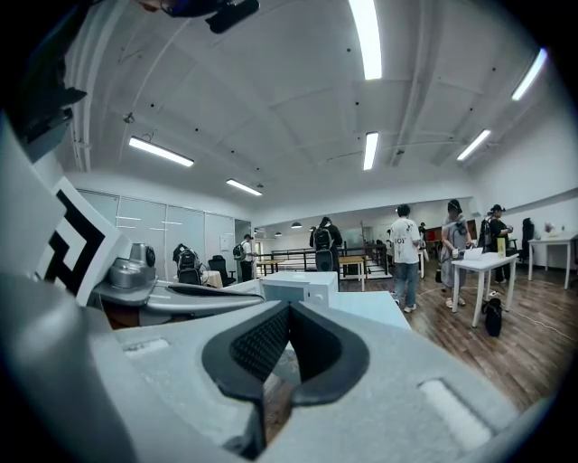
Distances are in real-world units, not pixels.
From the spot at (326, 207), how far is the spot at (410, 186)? 277.9 cm
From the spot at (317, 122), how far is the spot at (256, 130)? 135.9 cm
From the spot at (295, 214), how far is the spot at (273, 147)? 229.9 cm
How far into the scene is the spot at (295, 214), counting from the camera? 473.7 cm
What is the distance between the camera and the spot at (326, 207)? 431.7 cm
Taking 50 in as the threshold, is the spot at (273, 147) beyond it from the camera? yes
